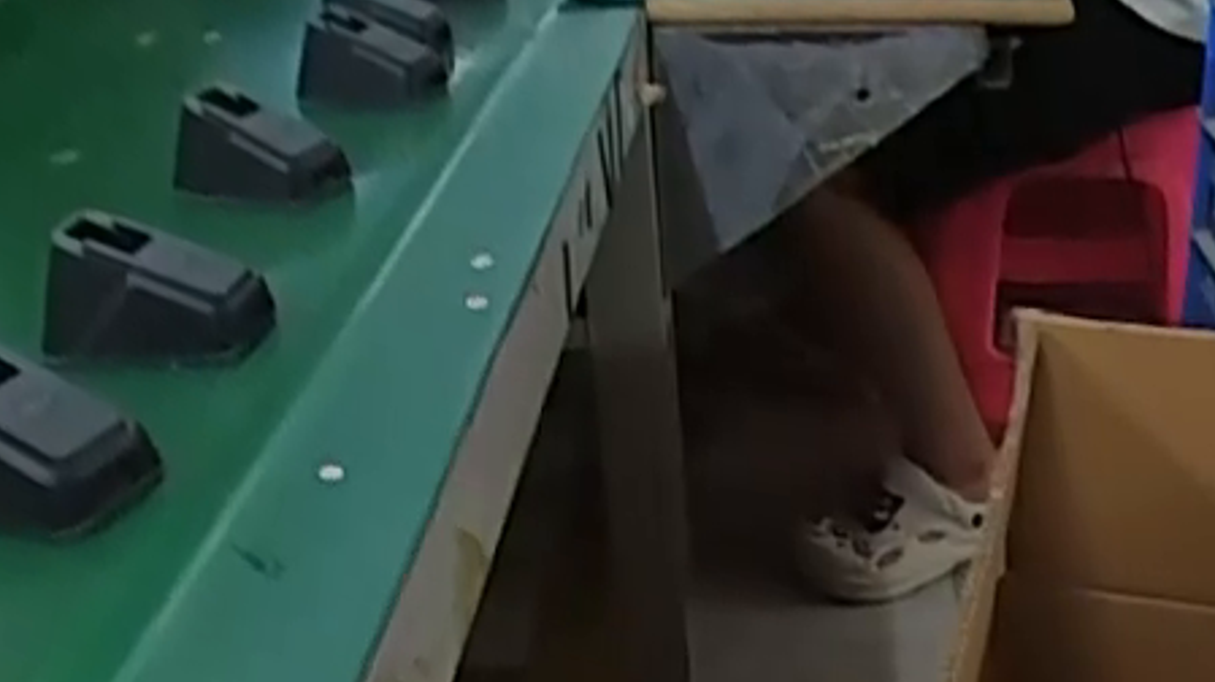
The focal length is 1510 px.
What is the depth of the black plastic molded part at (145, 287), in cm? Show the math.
Edges: (46, 291), (272, 297)
Real span ≈ 7.6 cm
Span in pixels = √((272 − 46)² + (297 − 291)²) = 226 px
Distance = focal length × real span ÷ span in pixels = 1510 × 7.6 ÷ 226 = 50.8 cm
